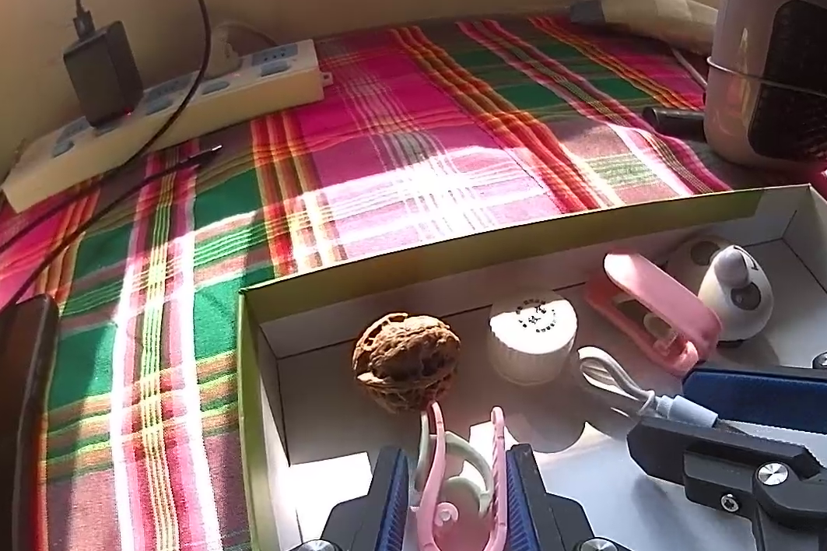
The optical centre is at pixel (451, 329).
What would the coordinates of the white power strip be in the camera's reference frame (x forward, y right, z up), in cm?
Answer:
(25.8, -11.1, 16.5)
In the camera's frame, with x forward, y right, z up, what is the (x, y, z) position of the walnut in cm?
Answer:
(12.8, -1.3, -0.5)
